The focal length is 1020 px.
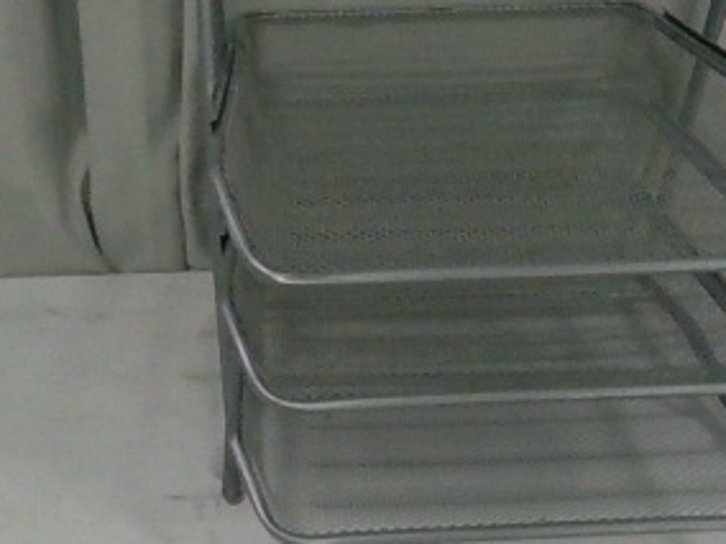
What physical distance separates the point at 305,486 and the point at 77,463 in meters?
0.13

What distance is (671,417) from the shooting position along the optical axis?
59.0 cm

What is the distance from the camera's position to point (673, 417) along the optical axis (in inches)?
23.23

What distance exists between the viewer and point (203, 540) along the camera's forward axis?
0.49m

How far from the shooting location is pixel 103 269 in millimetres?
737

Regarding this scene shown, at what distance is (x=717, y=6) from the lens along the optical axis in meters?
0.64

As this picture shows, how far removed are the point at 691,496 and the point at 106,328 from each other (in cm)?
37.9

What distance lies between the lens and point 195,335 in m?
0.67

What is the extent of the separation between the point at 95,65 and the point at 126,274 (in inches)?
6.46

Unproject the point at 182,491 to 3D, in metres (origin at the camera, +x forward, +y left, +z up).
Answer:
(0.525, 0.095, -0.116)

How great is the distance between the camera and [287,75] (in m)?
0.70

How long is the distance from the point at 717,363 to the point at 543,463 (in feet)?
0.45

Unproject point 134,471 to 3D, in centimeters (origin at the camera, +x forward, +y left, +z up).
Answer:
(54.0, 12.5, -10.9)

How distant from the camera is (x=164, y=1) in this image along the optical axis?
638 mm
